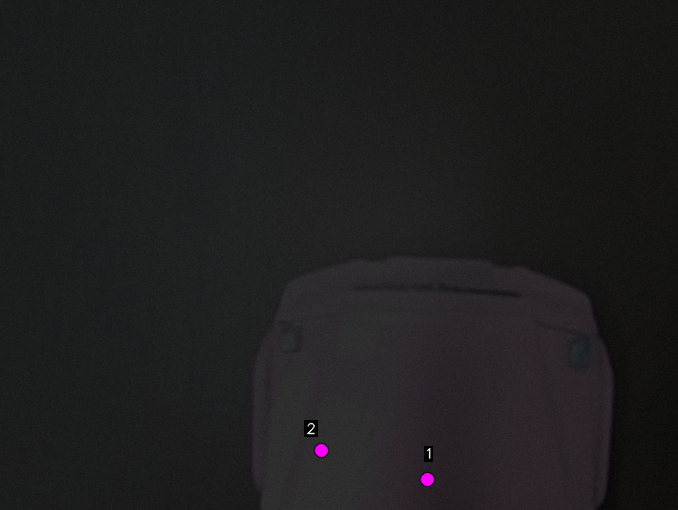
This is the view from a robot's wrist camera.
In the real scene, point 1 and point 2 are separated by 0.015 m, point to point.
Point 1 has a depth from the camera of 0.134 m.
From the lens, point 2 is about 0.137 m away.
